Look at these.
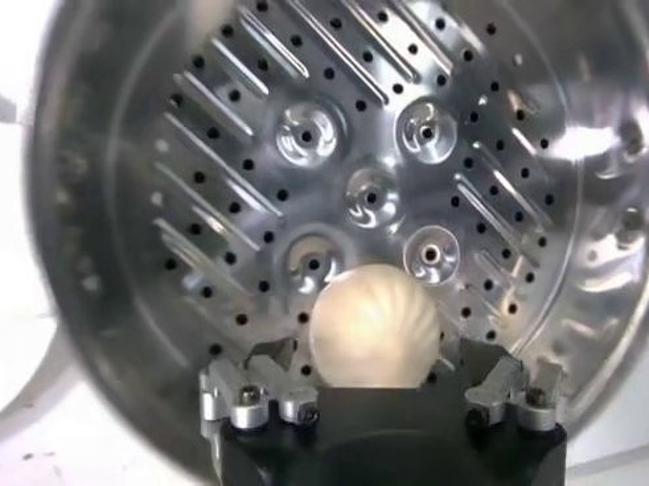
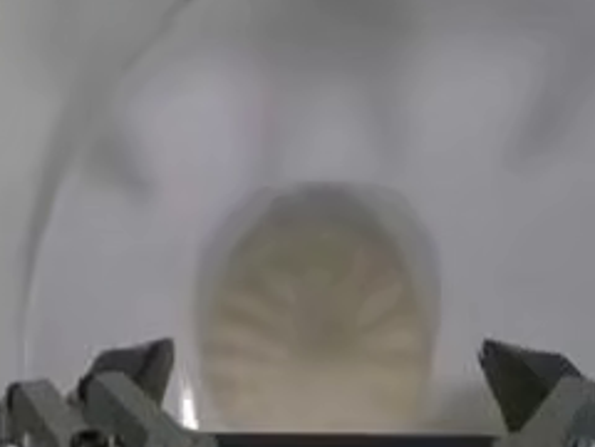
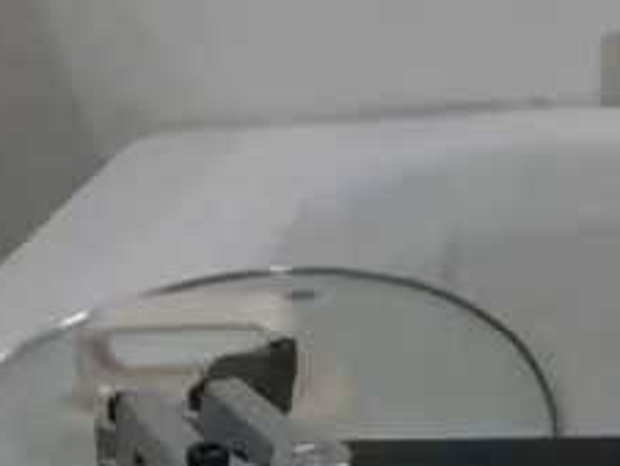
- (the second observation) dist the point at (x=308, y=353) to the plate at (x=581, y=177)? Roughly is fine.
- The estimated distance from the plate at (x=581, y=177) to the point at (x=308, y=353) is 118 millimetres.
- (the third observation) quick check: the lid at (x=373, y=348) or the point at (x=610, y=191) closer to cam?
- Between the point at (x=610, y=191) and the lid at (x=373, y=348), the nearer to the camera turns out to be the lid at (x=373, y=348).
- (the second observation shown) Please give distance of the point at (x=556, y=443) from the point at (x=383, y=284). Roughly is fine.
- Going straight from the point at (x=556, y=443) to the point at (x=383, y=284) covers 139 millimetres.
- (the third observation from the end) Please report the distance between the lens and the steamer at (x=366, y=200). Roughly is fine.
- The steamer at (x=366, y=200) sits 261 millimetres from the camera.
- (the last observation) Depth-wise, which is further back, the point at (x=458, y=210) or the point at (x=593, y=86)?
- Of the point at (x=458, y=210) and the point at (x=593, y=86), the one farther from the camera is the point at (x=593, y=86).
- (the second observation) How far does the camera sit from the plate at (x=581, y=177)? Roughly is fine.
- Seen from the camera, the plate at (x=581, y=177) lies at a depth of 301 millimetres.
